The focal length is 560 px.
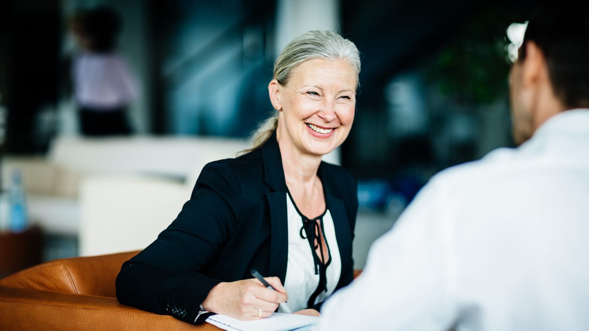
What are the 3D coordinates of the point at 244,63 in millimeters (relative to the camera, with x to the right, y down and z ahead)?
(-715, -1464, 8055)

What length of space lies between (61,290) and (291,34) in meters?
3.88

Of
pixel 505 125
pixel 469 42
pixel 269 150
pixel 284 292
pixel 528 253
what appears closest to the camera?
pixel 528 253

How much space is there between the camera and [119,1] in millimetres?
7480

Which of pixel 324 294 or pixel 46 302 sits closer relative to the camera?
pixel 46 302

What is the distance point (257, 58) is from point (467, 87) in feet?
11.5

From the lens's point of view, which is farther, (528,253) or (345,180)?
(345,180)

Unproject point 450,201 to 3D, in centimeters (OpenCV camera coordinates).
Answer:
(23, 5, 81)

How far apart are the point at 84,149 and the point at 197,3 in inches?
164

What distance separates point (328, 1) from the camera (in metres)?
4.36

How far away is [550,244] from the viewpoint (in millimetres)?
797

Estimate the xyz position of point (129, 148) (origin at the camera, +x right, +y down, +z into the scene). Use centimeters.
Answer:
(-144, -15, 492)

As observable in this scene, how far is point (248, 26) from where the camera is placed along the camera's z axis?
7957 millimetres

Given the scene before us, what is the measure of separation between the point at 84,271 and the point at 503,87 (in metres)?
4.49

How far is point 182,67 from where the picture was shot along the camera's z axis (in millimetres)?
8148

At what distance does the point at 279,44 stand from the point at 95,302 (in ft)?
16.0

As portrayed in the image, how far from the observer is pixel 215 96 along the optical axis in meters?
8.23

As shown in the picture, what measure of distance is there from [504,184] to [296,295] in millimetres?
849

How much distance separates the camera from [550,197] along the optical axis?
81cm

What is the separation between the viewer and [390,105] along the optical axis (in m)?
8.30

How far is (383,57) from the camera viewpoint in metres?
8.22

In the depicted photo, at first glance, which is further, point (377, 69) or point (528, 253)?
point (377, 69)

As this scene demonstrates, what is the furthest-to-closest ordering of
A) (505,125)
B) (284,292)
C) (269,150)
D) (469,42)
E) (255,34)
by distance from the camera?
(255,34) > (505,125) > (469,42) > (269,150) > (284,292)
